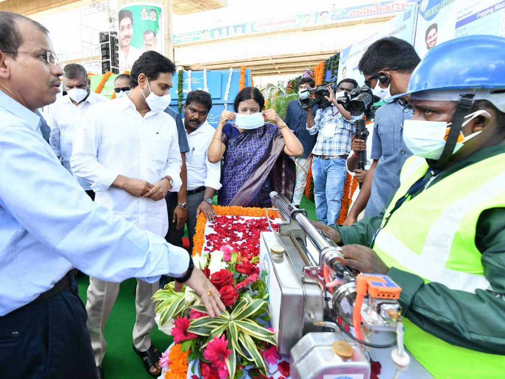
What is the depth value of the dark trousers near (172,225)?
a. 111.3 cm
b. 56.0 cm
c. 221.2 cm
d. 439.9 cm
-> c
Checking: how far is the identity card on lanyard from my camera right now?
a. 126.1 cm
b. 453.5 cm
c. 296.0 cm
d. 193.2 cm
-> c
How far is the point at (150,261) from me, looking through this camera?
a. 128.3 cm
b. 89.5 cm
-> b
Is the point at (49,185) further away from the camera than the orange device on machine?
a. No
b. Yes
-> b
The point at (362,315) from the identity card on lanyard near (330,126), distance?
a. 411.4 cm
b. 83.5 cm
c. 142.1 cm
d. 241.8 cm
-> d
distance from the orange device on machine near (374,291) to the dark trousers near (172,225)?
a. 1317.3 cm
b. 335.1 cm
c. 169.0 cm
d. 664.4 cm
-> c
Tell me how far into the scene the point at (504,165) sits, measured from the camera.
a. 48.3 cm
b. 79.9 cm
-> b
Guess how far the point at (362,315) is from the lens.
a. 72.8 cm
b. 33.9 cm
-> a
